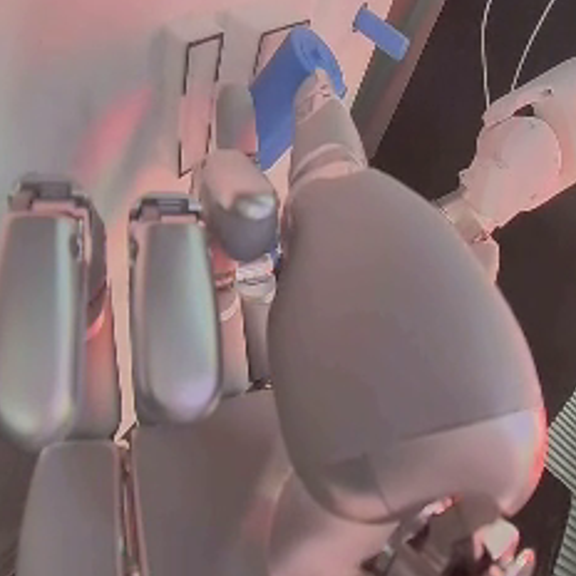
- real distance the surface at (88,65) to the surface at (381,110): 23 inches
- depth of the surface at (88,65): 3 inches
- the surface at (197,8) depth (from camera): 4 inches
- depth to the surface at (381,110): 23 inches
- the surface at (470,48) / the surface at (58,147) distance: 31 inches
